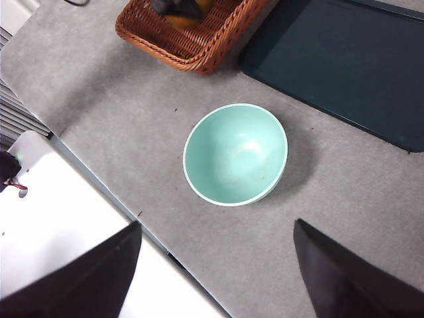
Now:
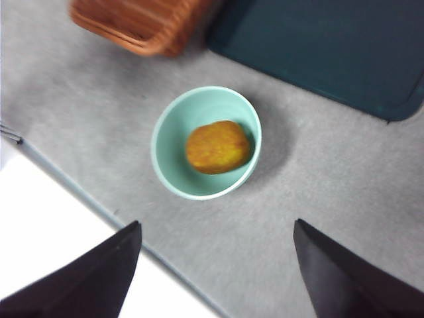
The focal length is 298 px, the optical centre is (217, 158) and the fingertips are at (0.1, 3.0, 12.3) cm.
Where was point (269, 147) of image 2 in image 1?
[292, 165]
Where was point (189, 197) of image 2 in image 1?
[213, 203]
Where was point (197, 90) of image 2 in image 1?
[229, 106]
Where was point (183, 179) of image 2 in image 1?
[208, 187]
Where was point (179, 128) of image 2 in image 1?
[208, 139]
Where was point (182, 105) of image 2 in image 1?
[213, 118]
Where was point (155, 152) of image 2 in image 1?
[184, 159]
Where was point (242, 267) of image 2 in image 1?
[257, 278]
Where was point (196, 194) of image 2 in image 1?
[219, 201]
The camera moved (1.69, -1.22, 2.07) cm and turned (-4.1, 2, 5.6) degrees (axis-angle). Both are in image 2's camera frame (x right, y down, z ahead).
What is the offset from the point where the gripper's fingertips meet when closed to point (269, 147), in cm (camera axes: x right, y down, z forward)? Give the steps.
In image 1: (292, 165)
Lens distortion: small
With the camera's turn undone = (292, 165) rotated by (4.1, -2, -5.6) degrees = (280, 137)
Shift in x = 280 - 269 = 11 px
Pixels from centre = 280 - 217 = 63 px
Depth = (focal length * move right - pixels from centre * move ahead) / shift = (298 * 1.69 - 63 * 2.07) / 11 = (503.62 - 130.41) / 11 = 373.21 / 11 = 33.9 cm
Right of the camera = (x - centre x) * depth / focal length = (269 - 217) * 33.9 / 298 = 5.9 cm
Down from the camera = (y - centre y) * depth / focal length = (147 - 158) * 33.9 / 298 = -1.3 cm
Offset = (right, down, depth) - fingertips = (5.9, -1.3, 33.9) - (0.1, 3.0, 12.3) = (5.8, -4.3, 21.6) cm
If I closed now, would that point be between the fingertips? no
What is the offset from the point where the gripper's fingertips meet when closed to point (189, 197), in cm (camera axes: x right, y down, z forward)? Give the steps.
In image 1: (213, 203)
Lens distortion: small
With the camera's turn undone = (213, 203) rotated by (4.1, -2, -5.6) degrees = (206, 182)
Shift in x = 206 - 189 = 17 px
Pixels from centre = 206 - 217 = -11 px
Depth = (focal length * move right - pixels from centre * move ahead) / shift = (298 * 1.69 - (-11) * 2.07) / 17 = (503.62 - (-22.77)) / 17 = 526.39 / 17 = 31.0 cm
Right of the camera = (x - centre x) * depth / focal length = (189 - 217) * 31.0 / 298 = -2.9 cm
Down from the camera = (y - centre y) * depth / focal length = (197 - 158) * 31.0 / 298 = 4.1 cm
Offset = (right, down, depth) - fingertips = (-2.9, 4.1, 31.0) - (0.1, 3.0, 12.3) = (-3.0, 1.1, 18.7) cm
If I closed now, would that point be between the fingertips? no
